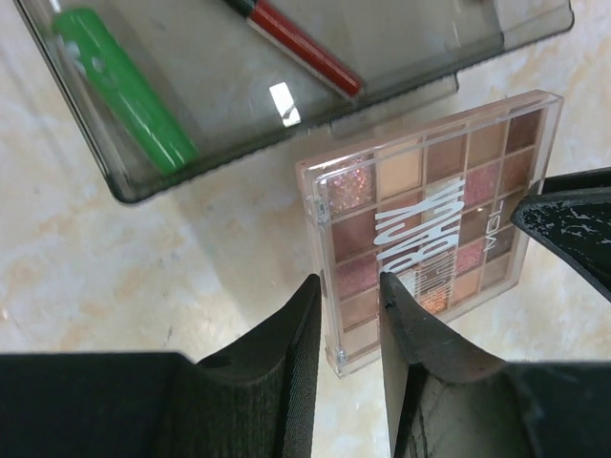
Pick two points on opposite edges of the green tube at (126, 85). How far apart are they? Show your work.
Actual span ≈ 1.8 cm
Edges: (105, 102), (141, 75)
Span in pixels = √((141 - 105)² + (102 - 75)²) = 45 px
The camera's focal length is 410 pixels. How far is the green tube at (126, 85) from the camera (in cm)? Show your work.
Depth = focal length × actual span / span in pixels = 410 × 1.8 / 45 = 16.4 cm
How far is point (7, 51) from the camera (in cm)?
16.2
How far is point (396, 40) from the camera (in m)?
0.232
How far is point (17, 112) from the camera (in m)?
0.166
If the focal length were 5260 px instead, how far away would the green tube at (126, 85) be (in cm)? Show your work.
Depth = focal length × actual span / span in pixels = 5260 × 1.8 / 45 = 210.4 cm
